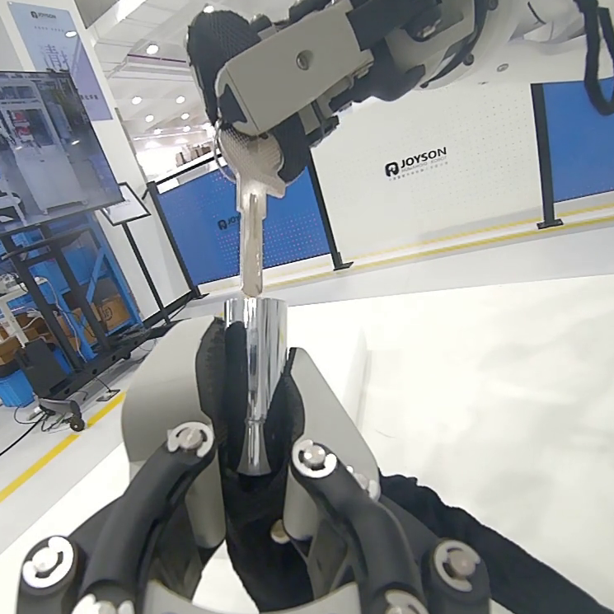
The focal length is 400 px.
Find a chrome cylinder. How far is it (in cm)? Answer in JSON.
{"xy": [262, 316], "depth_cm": 12.4}
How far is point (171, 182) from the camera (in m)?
3.678
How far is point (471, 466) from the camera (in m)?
0.289
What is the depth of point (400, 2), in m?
0.118
